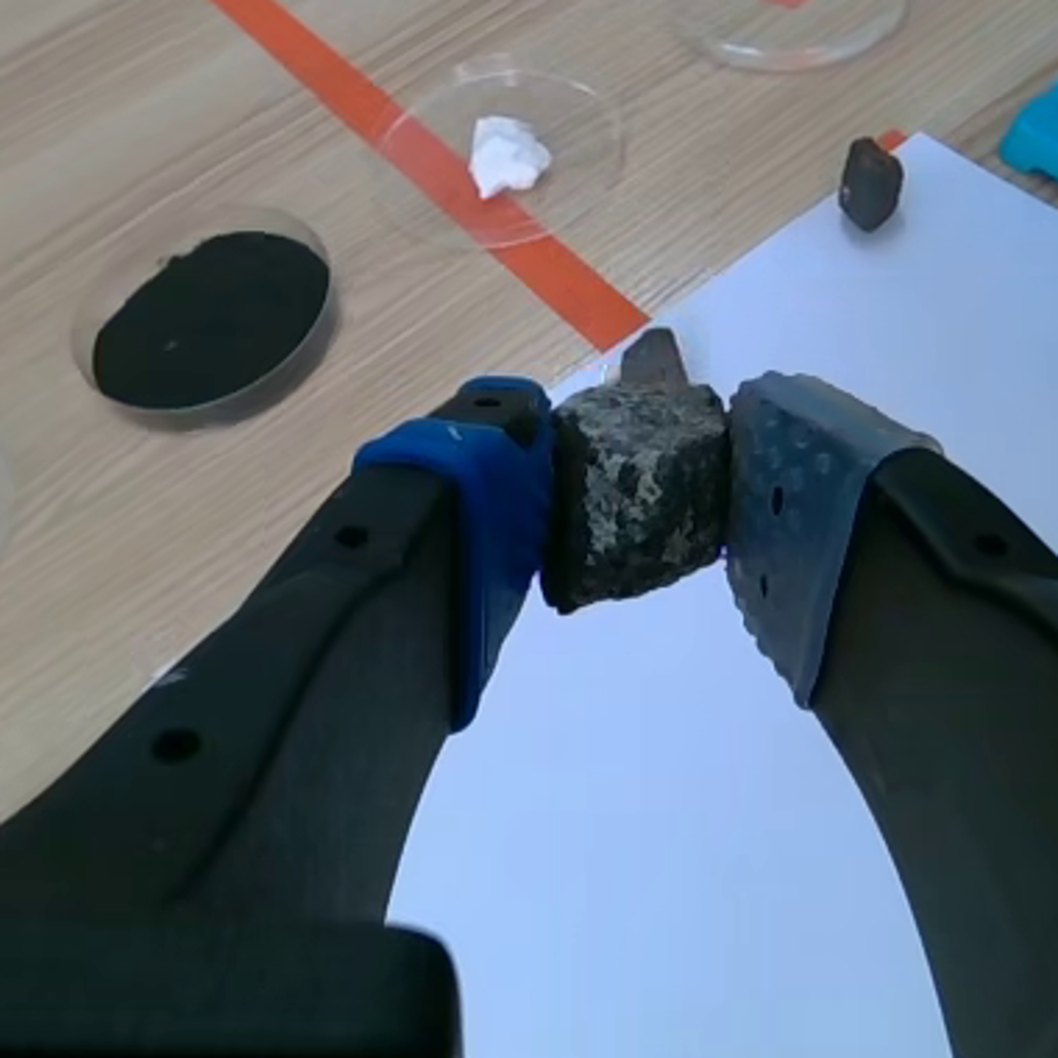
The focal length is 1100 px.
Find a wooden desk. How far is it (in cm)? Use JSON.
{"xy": [6, 107], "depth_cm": 45.9}
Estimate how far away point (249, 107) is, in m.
0.435
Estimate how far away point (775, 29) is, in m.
0.414
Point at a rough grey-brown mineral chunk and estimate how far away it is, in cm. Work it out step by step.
Location: (630, 477)
Edges: (636, 385), (636, 594)
Apparent size = 594 − 385 = 209 px
Real size ≈ 2.8 cm
Depth = focal length × real size ÷ apparent size = 1100 × 2.8 ÷ 209 = 14.7 cm
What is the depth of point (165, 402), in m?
0.348
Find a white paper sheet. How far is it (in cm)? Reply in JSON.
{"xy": [978, 441], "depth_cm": 30.0}
